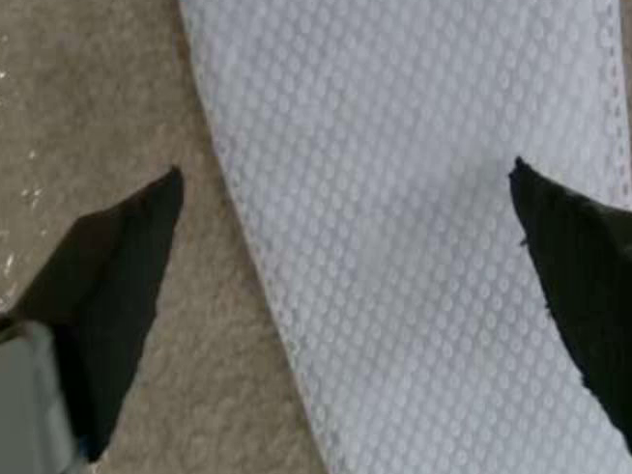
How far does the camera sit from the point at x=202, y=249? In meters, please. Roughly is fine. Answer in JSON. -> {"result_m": 0.14}
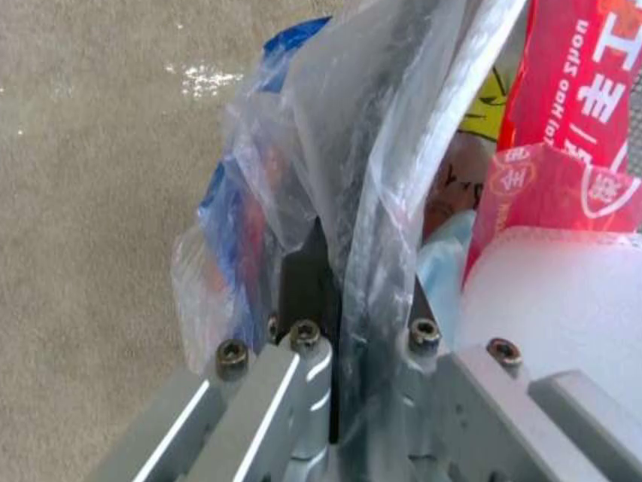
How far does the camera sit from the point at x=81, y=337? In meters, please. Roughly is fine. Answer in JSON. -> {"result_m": 0.37}
